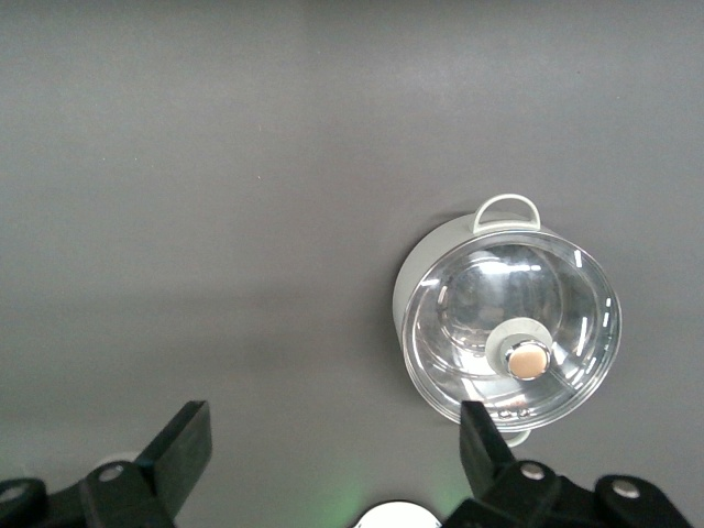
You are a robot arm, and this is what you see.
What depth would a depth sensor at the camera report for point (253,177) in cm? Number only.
56.5
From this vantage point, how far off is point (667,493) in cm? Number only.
67.3
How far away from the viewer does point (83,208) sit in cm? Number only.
58.0
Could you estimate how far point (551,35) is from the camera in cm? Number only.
51.4
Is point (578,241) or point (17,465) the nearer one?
point (578,241)
